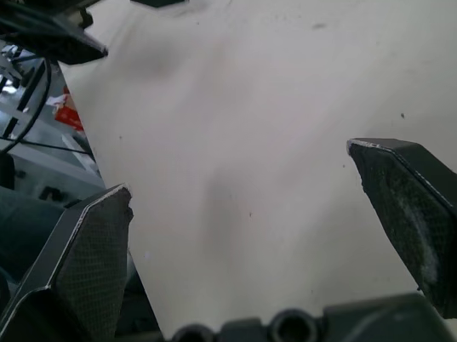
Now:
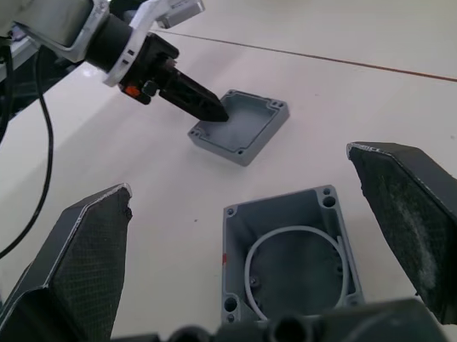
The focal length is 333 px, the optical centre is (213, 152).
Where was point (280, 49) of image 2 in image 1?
out of view
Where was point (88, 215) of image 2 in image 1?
on the gripper
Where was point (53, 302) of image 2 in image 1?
on the gripper
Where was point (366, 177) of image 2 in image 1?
on the gripper
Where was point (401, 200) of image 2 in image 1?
on the gripper
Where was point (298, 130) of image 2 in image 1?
out of view
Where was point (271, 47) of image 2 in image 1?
out of view
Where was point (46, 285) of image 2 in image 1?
on the gripper
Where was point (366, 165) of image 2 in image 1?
on the gripper
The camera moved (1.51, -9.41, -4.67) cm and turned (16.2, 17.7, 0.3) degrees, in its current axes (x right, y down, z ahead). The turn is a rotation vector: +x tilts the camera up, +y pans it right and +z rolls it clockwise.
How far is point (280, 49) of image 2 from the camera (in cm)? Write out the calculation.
Same point in image 1: out of view, so can't triangulate
Depth by eye ~ 39.8 cm
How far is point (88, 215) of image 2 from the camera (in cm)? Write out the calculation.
Same point in image 1: it moves with the camera, so can't triangulate
Depth by eye ~ 7.7 cm
